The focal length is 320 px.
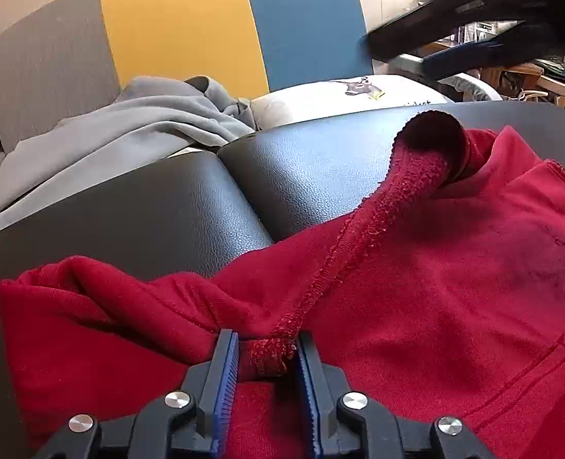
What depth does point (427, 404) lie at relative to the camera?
0.095m

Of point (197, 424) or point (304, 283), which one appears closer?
point (197, 424)

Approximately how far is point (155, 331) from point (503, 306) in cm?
15.5

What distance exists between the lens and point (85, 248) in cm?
23.2

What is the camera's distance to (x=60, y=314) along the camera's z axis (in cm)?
11.8

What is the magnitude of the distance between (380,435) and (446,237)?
0.396ft

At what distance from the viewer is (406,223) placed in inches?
6.10

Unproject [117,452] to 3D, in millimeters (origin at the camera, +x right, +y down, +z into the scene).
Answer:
(-40, 54, 55)

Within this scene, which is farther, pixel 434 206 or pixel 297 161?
pixel 297 161

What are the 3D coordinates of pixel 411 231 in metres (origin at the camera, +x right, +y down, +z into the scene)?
(0.065, 0.000, 0.153)

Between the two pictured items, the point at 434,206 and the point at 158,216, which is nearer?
the point at 434,206

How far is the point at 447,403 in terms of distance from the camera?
0.093 m

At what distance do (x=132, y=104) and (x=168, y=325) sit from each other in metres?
0.626

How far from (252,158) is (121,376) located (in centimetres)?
24.4

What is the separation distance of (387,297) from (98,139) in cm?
58.9

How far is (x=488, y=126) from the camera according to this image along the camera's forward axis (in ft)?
1.198

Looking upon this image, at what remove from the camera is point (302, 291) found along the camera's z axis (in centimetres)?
12.7

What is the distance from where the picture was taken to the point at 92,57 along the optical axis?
61.7 centimetres

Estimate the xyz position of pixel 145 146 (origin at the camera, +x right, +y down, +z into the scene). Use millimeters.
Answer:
(-245, -154, 528)

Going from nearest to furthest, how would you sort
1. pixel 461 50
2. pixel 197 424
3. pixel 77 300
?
pixel 197 424
pixel 77 300
pixel 461 50

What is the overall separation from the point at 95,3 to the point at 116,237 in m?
0.756

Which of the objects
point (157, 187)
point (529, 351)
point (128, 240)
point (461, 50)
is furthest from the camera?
point (157, 187)

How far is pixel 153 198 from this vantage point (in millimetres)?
276
